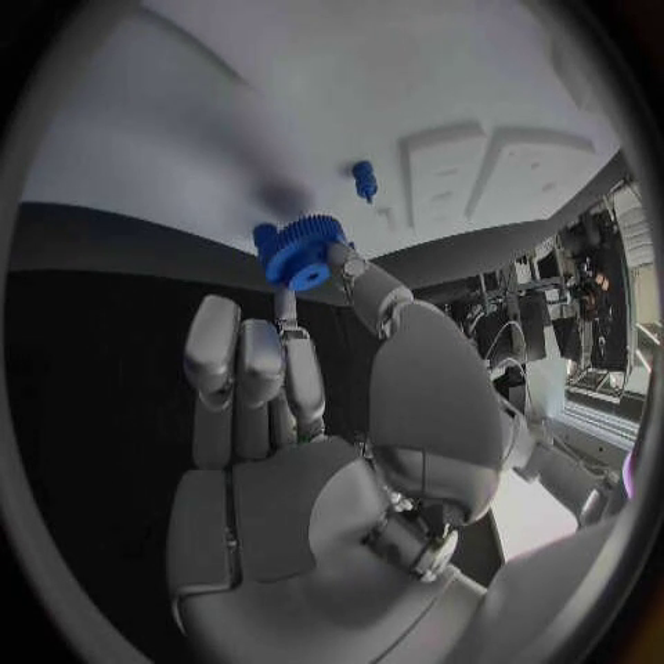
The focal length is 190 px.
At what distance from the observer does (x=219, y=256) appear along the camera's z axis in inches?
7.41

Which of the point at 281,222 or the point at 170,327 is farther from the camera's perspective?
the point at 170,327

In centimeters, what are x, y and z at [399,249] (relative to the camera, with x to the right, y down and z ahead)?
(10.2, -9.2, 24.2)

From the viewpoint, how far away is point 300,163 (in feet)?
0.309

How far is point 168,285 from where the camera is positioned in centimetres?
38.9

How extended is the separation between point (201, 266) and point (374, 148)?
0.212 metres

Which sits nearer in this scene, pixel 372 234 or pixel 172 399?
pixel 372 234

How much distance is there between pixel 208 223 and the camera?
0.395 feet

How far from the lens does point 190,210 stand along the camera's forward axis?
0.101 meters

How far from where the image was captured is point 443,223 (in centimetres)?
17.1

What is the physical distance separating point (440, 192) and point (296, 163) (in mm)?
111

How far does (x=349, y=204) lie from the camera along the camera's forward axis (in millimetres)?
139

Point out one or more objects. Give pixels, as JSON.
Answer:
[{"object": "board", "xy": [415, 83]}]

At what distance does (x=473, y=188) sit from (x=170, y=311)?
24.10 inches

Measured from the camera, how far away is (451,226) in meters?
0.178

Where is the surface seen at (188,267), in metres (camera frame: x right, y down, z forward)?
(-0.167, -0.062, 0.186)

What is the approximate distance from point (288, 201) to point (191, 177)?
69 millimetres

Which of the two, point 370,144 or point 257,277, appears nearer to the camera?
point 370,144
